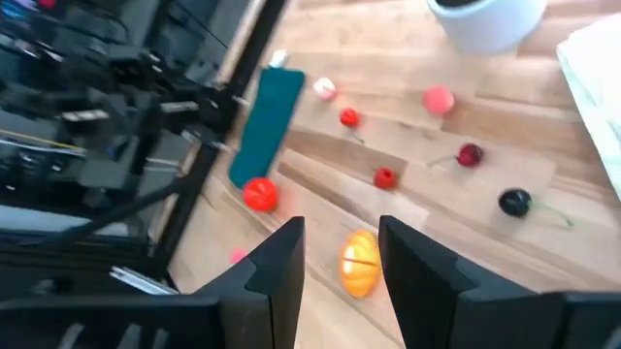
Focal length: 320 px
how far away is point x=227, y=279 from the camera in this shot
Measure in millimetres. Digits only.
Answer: 64
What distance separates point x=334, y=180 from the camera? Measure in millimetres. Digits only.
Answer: 441
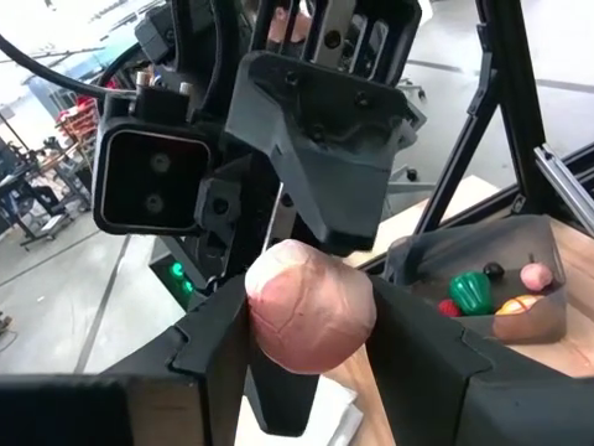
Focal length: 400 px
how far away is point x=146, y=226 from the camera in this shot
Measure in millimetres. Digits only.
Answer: 178
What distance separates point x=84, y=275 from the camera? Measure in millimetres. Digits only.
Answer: 3994
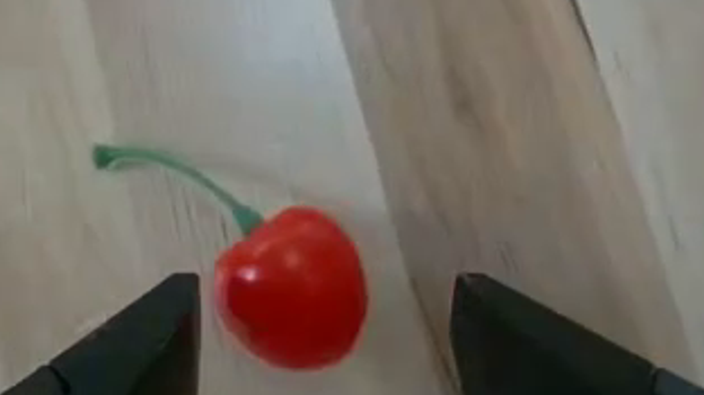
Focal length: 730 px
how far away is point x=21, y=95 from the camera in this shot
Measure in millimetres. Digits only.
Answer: 129
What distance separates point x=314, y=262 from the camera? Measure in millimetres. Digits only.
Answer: 111
